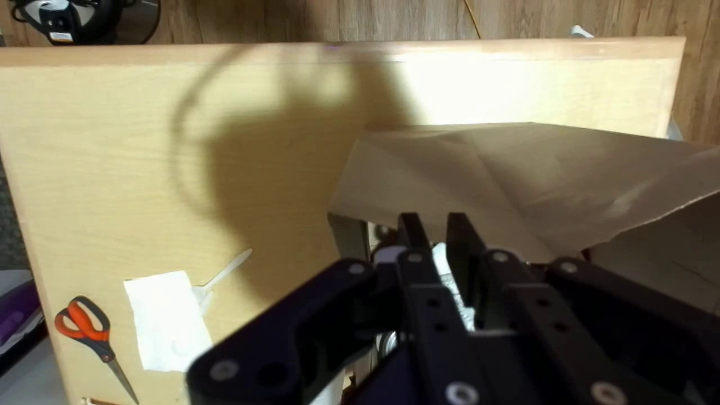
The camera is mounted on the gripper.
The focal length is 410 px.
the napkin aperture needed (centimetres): 11.2
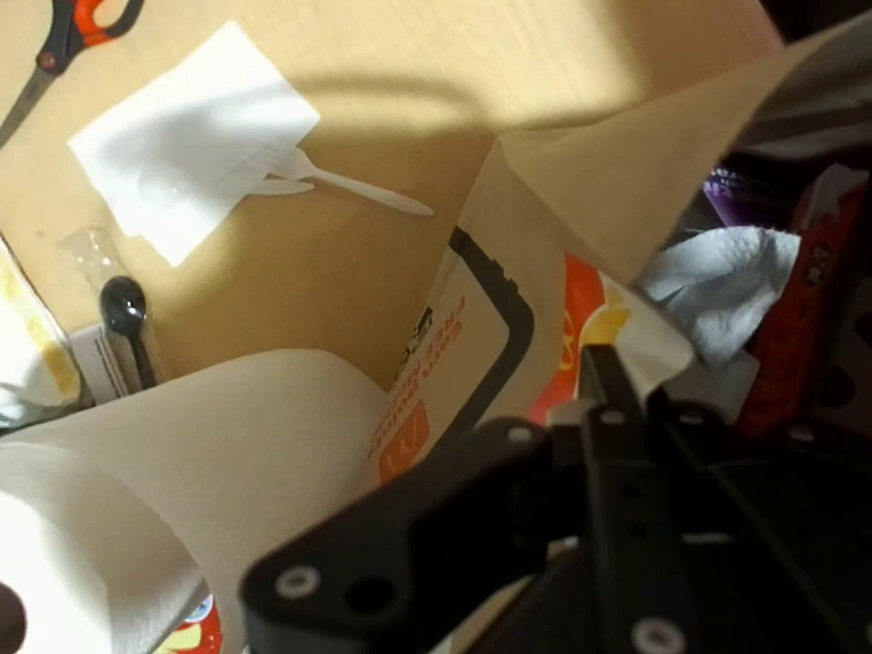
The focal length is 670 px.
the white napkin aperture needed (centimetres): 11.3
